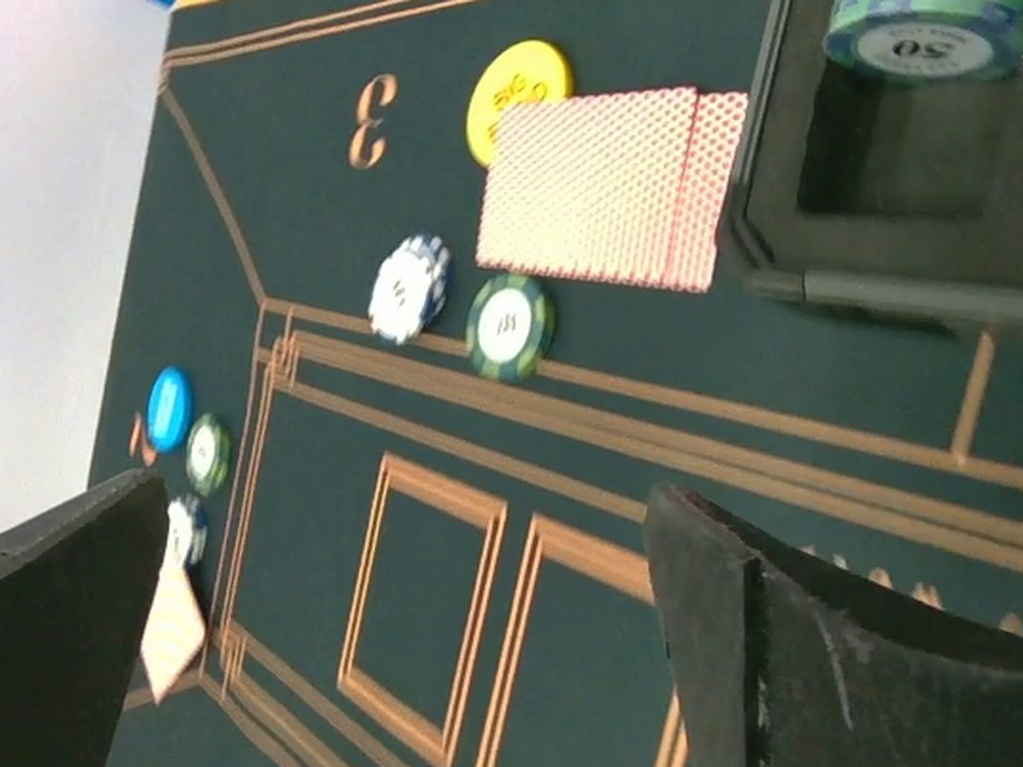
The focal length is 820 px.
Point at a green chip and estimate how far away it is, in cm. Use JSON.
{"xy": [512, 324], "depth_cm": 31.4}
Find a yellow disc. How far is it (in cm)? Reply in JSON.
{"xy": [520, 90], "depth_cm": 32.6}
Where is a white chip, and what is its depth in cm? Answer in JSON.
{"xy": [405, 288], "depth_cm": 35.7}
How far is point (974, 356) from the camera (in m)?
0.206
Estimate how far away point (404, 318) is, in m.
0.357
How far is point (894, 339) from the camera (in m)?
0.220
